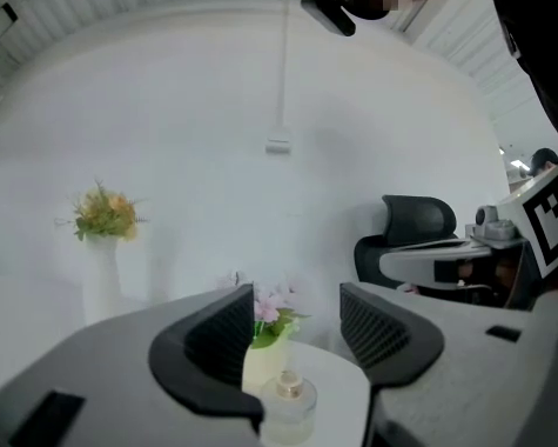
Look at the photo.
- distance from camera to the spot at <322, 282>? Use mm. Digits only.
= 600
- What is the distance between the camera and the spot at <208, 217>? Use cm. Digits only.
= 57.1
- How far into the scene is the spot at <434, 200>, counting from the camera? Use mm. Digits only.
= 535
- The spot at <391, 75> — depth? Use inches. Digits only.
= 27.1
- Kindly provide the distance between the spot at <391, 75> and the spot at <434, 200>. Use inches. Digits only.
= 30.8
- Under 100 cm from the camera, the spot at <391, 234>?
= yes
